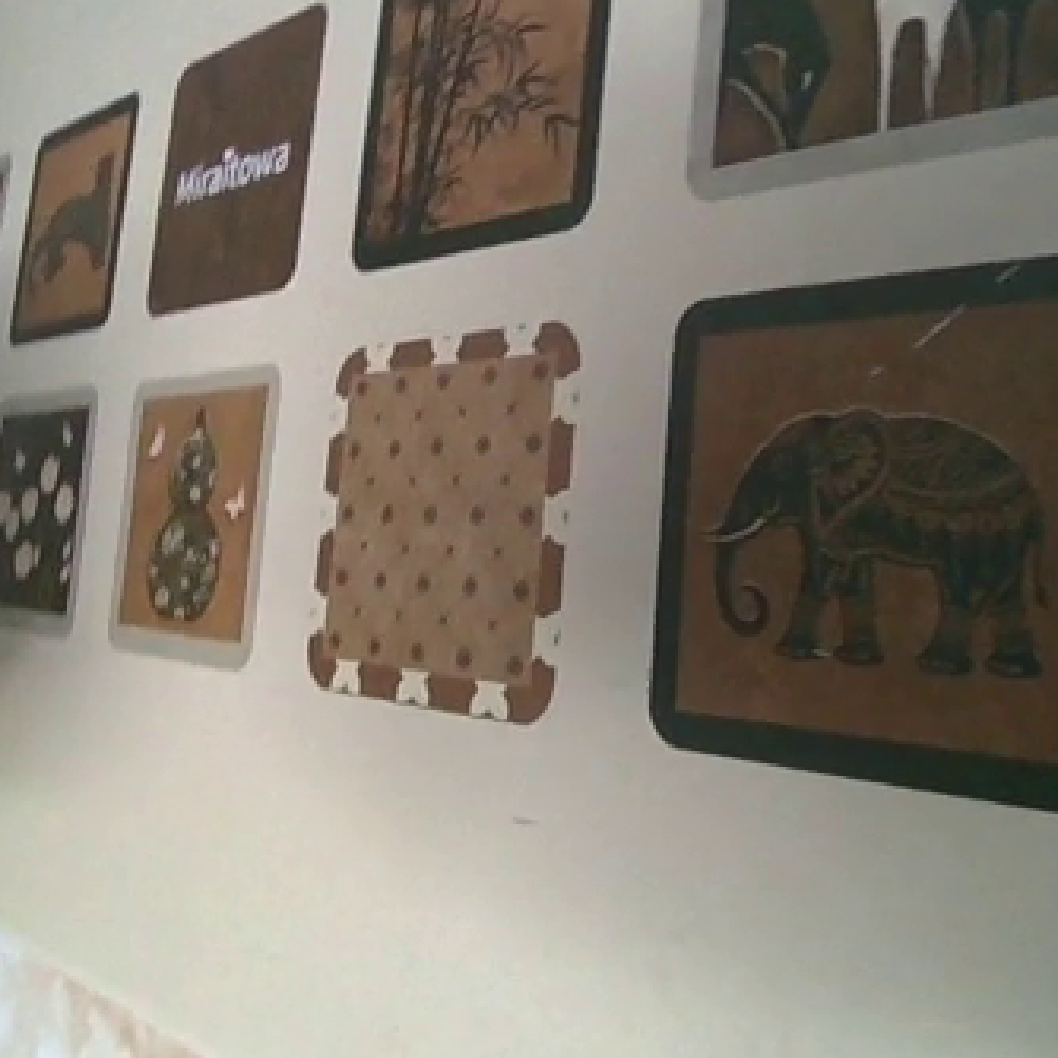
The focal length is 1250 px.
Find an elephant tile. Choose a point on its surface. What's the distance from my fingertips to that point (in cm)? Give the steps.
Where the fingertips would meet: pixel (547, 937), depth ≈ 9.3 cm
Elephant tile: pixel (894, 451), depth ≈ 10.5 cm
Forward = object depth - fingertip depth = 10.5 - 9.3 = 1.2 cm
Right of the fingertips ≈ 2.9 cm
Down from the fingertips ≈ -3.7 cm
Straight-line distance = √(forward² + right² + down²) = √(1.2² + 2.9² + (-3.7)²) = 4.9 cm
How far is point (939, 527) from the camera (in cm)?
10.1
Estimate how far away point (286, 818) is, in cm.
14.8
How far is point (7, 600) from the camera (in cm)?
20.4
